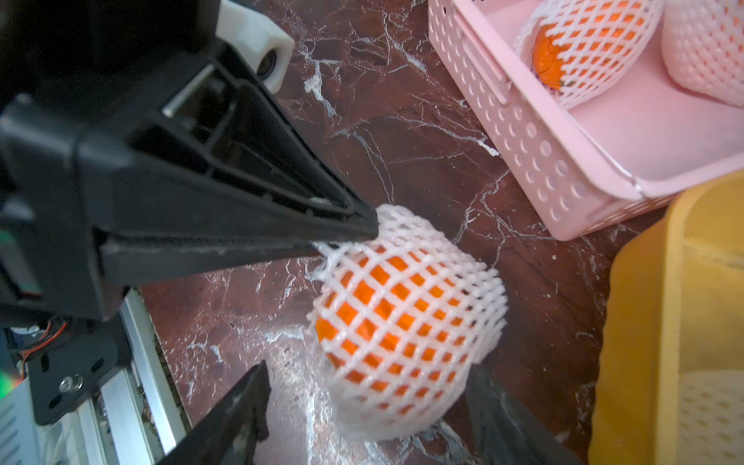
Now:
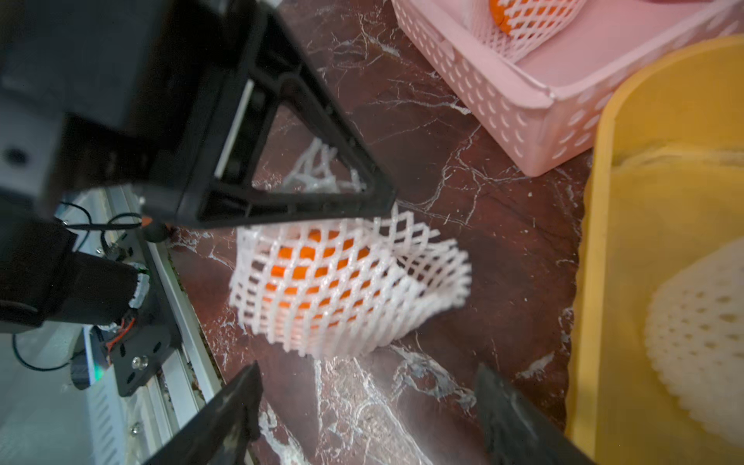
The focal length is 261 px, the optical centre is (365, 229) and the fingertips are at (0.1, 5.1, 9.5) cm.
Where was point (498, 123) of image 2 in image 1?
[537, 181]
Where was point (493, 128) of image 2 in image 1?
[527, 182]
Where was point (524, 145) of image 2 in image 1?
[566, 213]
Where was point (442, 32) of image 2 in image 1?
[510, 78]
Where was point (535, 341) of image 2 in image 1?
[552, 415]
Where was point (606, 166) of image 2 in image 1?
[678, 262]
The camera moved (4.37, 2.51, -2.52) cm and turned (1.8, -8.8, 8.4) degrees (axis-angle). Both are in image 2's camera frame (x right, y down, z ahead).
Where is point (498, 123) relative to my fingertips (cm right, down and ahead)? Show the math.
In image 1: (537, 181)
Lens distortion: small
Corrected for the turn = (537, 181) rotated by (-1.8, 8.8, -8.4) degrees = (590, 154)
Shift in x = 590 - 498 = 92 px
Pixels from centre = 590 - 365 = 225 px
Depth = (focal length * move right - pixels from centre * move ahead) / shift = (261 * 4.37 - 225 * (-2.52)) / 92 = (1140.57 - (-567)) / 92 = 1707.57 / 92 = 18.6 cm
Right of the camera ≈ 9.5 cm
Down from the camera ≈ -7.0 cm
Offset = (right, down, depth) - fingertips = (9.5, -7.0, 18.6) - (0.1, 5.1, 9.5) = (9.4, -12.1, 9.1) cm
Between the fingers? no
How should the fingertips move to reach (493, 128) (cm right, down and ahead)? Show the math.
In image 1: (527, 182)
Lens distortion: small
Corrected for the turn = (527, 182) rotated by (-1.8, 8.8, -8.4) degrees = (578, 157)
Shift in x = 578 - 493 = 85 px
Pixels from centre = 578 - 365 = 213 px
Depth = (focal length * move right - pixels from centre * move ahead) / shift = (261 * 4.37 - 213 * (-2.52)) / 85 = (1140.57 - (-536.76)) / 85 = 1677.33 / 85 = 19.7 cm
Right of the camera ≈ 9.7 cm
Down from the camera ≈ -7.1 cm
Offset = (right, down, depth) - fingertips = (9.7, -7.1, 19.7) - (0.1, 5.1, 9.5) = (9.6, -12.2, 10.2) cm
Between the fingers? no
